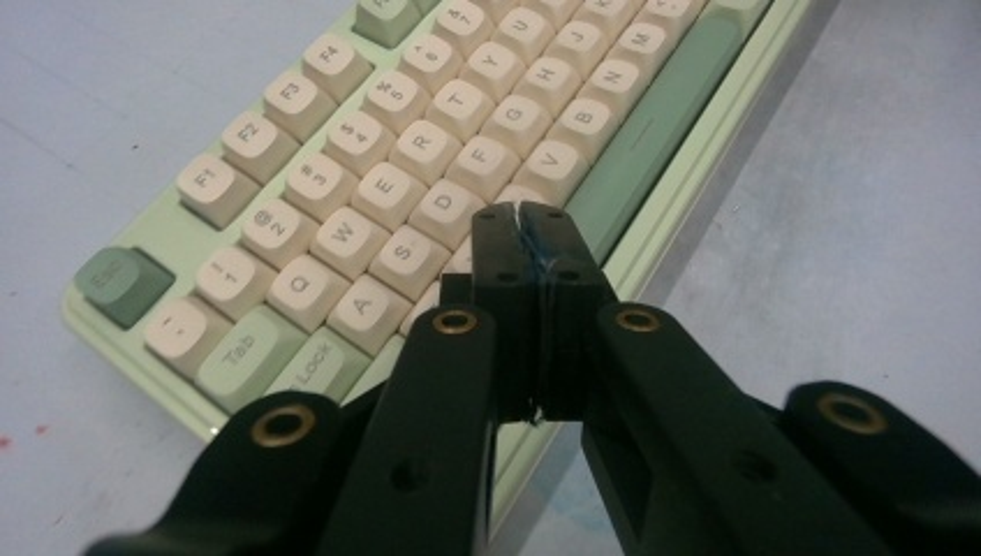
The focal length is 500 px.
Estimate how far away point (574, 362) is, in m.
0.085
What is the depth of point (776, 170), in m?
0.173
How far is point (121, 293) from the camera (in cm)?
13.8
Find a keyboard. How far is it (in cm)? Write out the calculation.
Position in the image: (382, 174)
Edges: (63, 306), (788, 42)
Size in pixels = √((788 − 63)² + (306 − 42)²) = 772 px
True size ≈ 24.6 cm
Depth = focal length × true size / size in pixels = 500 × 24.6 / 772 = 15.9 cm
